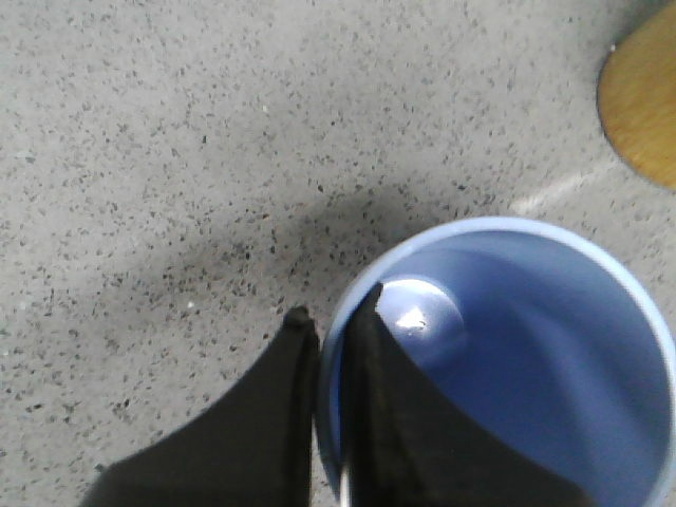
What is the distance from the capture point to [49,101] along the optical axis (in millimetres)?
220

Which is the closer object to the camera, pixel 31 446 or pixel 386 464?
pixel 386 464

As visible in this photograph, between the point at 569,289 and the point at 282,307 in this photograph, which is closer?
the point at 569,289

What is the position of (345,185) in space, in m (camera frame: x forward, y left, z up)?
(0.222, -0.003, 0.019)

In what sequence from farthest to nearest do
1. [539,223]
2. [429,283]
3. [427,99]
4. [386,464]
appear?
[427,99], [429,283], [539,223], [386,464]

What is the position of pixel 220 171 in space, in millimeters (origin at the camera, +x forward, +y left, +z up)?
(220, 50, 25)

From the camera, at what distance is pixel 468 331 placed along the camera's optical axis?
0.192 metres

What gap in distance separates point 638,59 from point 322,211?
0.460 ft

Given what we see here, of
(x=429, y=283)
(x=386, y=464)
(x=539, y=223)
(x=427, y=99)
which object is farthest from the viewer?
(x=427, y=99)

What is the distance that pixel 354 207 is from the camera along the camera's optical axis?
0.724 feet

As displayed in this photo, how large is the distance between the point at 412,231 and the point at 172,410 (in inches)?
4.75

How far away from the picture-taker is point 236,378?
0.685 ft

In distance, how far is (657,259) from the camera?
22.5 cm

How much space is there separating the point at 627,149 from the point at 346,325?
17.3 cm

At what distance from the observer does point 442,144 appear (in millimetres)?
227

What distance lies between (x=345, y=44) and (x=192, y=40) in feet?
0.220

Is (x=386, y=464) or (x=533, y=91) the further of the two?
(x=533, y=91)

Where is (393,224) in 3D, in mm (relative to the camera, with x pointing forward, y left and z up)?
(221, -23, 2)

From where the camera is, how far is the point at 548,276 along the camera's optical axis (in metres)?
0.141

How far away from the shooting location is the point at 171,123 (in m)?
0.222

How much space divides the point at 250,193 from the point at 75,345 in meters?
0.092

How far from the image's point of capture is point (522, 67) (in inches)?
9.23

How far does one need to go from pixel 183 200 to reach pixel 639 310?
0.169 m
